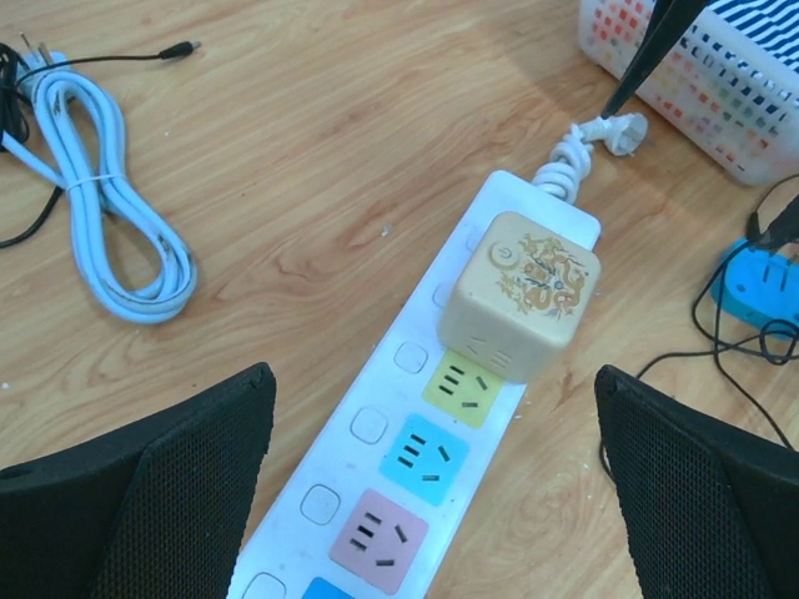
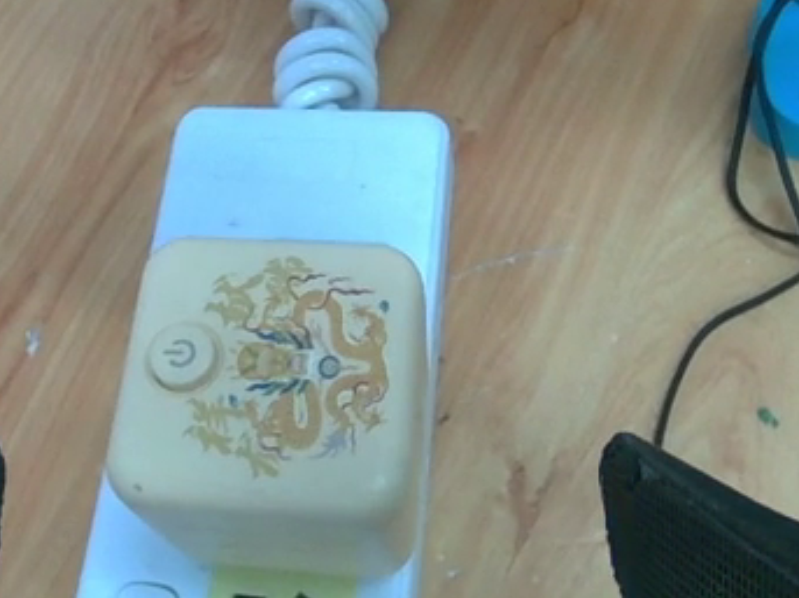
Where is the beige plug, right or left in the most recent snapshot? left
